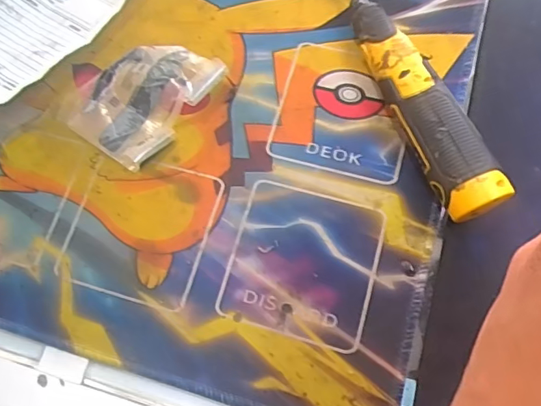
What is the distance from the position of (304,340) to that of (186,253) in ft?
0.249

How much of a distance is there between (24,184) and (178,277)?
107mm

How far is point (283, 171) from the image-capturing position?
0.899 feet

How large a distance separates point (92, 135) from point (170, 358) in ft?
0.438

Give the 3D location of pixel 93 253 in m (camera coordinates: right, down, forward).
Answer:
(-0.095, 0.027, 0.266)

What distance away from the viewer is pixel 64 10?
0.318 m

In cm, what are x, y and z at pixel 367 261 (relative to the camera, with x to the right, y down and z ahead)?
(5.0, 3.0, 25.5)

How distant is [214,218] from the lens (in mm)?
268

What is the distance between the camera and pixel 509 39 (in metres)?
0.292

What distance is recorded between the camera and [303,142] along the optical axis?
278 mm

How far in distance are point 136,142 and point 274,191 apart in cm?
8.3

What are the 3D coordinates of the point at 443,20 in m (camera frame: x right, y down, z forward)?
(0.104, -0.110, 0.298)

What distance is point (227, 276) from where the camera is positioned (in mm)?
257

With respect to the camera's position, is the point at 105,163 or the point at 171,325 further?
the point at 105,163

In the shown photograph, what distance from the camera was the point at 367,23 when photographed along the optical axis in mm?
277

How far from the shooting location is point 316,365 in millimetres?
242

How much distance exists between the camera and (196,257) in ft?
0.859

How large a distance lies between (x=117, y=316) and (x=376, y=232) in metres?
0.141

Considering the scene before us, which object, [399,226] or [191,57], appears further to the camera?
[191,57]

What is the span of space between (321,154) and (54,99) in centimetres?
16.5

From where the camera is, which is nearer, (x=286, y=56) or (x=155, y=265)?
(x=155, y=265)
